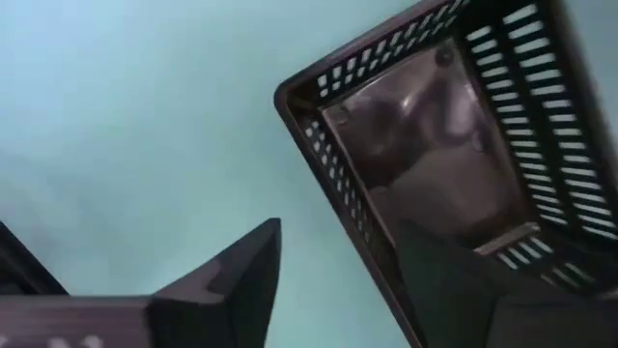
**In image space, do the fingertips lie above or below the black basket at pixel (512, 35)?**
Below.

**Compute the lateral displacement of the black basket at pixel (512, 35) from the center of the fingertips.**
Right by 7.8 cm.

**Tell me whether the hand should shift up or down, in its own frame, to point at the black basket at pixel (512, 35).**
Up.

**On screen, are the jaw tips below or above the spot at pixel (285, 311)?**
Above.

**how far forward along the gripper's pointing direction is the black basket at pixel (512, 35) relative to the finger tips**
Approx. 5.3 cm.

